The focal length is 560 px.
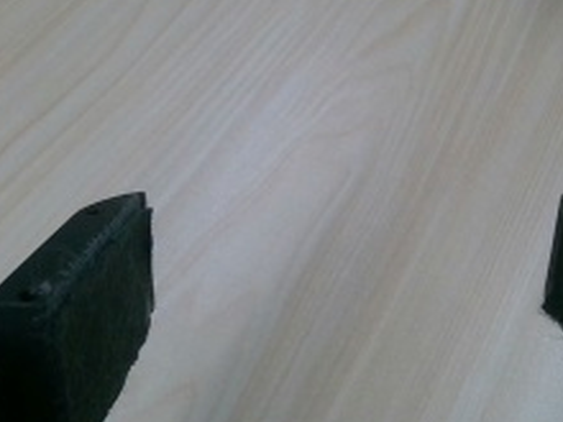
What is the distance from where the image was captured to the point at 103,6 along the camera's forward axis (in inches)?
11.60

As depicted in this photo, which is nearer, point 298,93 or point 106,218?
point 106,218

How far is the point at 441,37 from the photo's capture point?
288 millimetres

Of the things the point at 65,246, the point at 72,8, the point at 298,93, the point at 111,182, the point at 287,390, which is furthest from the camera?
the point at 72,8

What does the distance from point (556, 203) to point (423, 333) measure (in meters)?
0.09

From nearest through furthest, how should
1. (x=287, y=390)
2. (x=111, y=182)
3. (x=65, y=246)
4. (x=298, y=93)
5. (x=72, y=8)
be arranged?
1. (x=65, y=246)
2. (x=287, y=390)
3. (x=111, y=182)
4. (x=298, y=93)
5. (x=72, y=8)

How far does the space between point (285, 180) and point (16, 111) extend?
13.3 cm

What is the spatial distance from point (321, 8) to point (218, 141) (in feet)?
0.32

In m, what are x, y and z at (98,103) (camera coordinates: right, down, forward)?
(-0.088, -0.052, 0.268)

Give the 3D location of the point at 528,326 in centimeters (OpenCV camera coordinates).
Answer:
(10.1, 4.7, 22.5)

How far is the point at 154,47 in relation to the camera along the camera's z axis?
28.3cm

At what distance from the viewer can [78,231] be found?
3.33 inches

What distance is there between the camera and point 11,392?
0.232ft

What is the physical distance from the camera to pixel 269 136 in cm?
26.1

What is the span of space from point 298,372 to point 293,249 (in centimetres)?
5.0

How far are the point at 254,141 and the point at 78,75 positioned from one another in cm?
9.6

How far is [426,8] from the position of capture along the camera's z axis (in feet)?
0.97

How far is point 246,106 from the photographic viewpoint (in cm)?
26.8

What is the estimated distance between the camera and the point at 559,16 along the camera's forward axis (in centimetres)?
29.6

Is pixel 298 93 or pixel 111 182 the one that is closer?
pixel 111 182

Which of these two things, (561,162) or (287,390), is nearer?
(287,390)

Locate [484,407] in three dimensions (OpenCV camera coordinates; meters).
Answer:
(0.078, 0.075, 0.212)

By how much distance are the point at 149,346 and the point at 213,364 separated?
26 millimetres
